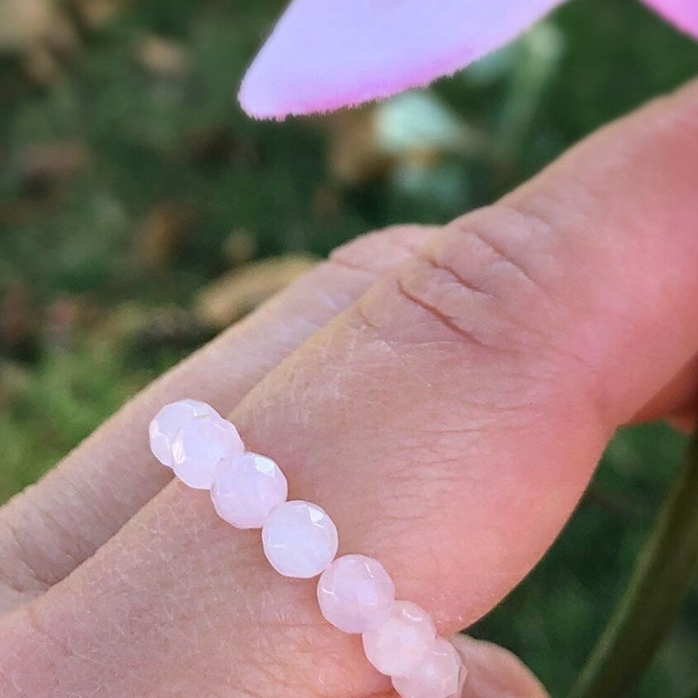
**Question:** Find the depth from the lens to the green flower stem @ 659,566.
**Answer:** It's 5.9 inches away.

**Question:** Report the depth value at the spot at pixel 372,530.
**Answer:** I'd estimate 5.3 inches.

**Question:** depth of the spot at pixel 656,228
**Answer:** It's about 5.7 inches away.

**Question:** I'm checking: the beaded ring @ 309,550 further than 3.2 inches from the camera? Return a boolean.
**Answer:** true

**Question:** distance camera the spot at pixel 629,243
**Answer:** Estimated at 5.7 inches.

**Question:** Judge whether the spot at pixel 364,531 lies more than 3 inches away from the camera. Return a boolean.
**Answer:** true

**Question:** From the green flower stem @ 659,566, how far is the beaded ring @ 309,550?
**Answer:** roughly 1.1 inches

